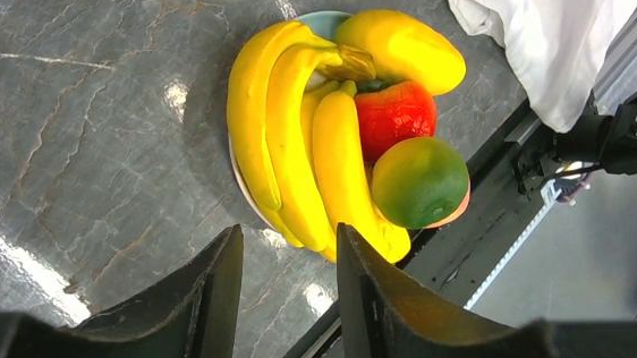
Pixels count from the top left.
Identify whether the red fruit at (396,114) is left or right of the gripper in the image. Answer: The red fruit at (396,114) is positioned to the gripper's right.
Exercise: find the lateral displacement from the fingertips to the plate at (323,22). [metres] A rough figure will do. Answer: The lateral offset of the plate at (323,22) from the gripper fingertips is 0.03 metres right.
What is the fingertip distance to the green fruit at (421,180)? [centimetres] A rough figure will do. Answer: The green fruit at (421,180) sits 19 centimetres from the gripper's fingertips.
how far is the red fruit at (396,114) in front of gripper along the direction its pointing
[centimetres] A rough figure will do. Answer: Ignoring sideways offset, the red fruit at (396,114) is ahead of the fingertips along the gripper's axis by 18 centimetres.
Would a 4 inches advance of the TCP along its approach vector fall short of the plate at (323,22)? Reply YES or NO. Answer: YES.
